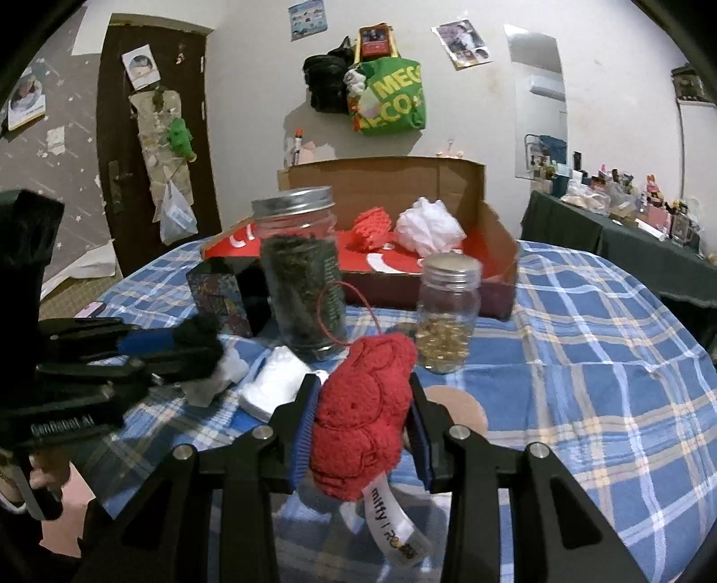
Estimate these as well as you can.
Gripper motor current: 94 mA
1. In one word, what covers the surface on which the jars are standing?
Tablecloth
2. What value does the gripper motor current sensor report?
The gripper motor current sensor reports 94 mA.
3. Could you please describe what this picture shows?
A black gripper holds a red knitted object above a table covered with a blue checked cloth, on which jars and an open cardboard box stand in a room.
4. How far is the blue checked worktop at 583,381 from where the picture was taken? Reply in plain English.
The camera is 15.2 centimetres from the blue checked worktop at 583,381.
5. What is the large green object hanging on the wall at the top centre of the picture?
A bag with yellow lettering
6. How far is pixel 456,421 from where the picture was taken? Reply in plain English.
About 14.3 centimetres from the camera.
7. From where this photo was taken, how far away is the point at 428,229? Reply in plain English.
I'd say 35.6 centimetres.
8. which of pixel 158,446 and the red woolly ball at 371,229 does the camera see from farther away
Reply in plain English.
My answer is the red woolly ball at 371,229.
